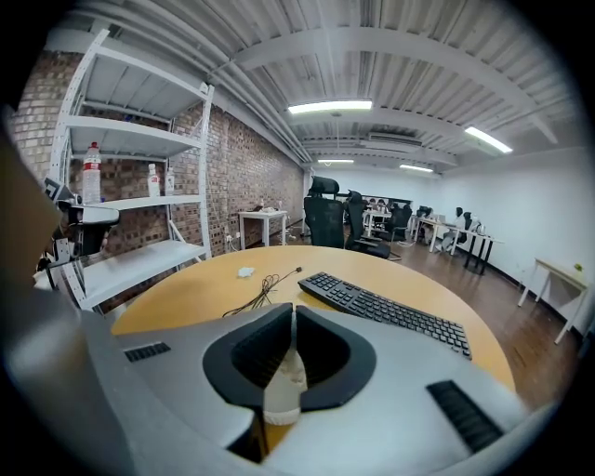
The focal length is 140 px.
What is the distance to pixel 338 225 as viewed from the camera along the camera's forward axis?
1334 mm

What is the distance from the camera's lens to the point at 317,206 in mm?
1209

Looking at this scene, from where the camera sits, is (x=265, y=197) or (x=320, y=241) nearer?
(x=320, y=241)

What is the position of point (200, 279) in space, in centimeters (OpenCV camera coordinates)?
(-31.7, 14.0, 40.5)

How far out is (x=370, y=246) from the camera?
1426 millimetres

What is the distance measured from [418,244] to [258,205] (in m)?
4.25

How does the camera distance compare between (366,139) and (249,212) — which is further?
(366,139)

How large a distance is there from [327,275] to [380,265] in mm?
278

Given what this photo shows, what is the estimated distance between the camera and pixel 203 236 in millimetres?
1031

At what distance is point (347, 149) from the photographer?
363.1 centimetres

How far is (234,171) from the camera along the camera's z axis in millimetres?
2020

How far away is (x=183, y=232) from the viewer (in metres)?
1.40

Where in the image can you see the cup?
[282,385]

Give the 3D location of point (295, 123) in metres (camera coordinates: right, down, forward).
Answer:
(-0.017, -2.354, 2.440)

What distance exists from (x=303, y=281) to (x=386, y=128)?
13.074 feet

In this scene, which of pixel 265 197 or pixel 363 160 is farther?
pixel 363 160

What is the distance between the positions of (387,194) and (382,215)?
4.419 feet

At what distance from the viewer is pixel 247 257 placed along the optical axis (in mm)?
600
